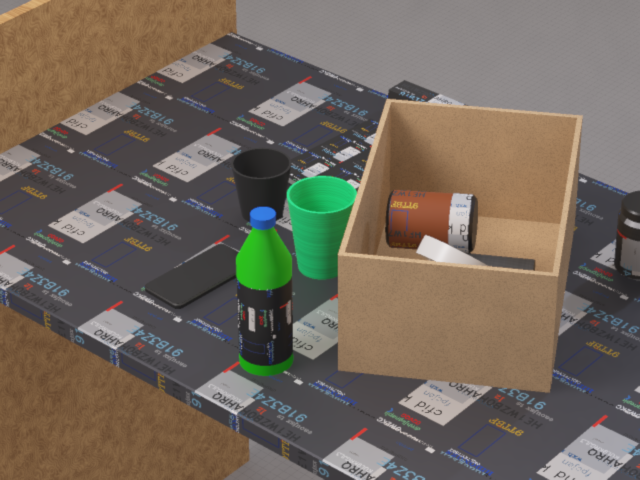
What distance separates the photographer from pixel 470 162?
9.213 feet

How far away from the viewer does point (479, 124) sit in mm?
2774

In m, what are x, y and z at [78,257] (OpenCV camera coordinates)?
(-0.321, 0.023, 2.778)

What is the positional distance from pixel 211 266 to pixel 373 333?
12.20 inches

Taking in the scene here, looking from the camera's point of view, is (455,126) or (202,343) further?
(455,126)

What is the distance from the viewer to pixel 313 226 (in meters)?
2.676

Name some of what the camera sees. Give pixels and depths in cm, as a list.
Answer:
- cup (319, 222): 267.0 cm
- can (431, 219): 261.9 cm

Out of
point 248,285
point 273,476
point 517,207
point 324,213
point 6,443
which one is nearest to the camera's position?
point 248,285

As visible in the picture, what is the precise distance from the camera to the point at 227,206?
2882mm

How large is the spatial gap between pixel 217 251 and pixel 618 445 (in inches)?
24.72

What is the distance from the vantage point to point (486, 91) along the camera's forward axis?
494.3 centimetres

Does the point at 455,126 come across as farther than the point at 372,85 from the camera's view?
No

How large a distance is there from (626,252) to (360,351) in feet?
1.315

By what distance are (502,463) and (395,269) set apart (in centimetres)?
26.0

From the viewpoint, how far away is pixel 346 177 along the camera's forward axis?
292.2 cm

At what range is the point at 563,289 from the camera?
8.696 feet

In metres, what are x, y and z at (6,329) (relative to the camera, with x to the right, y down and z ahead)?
(-0.472, 0.135, 3.150)

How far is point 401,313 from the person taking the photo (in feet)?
8.213
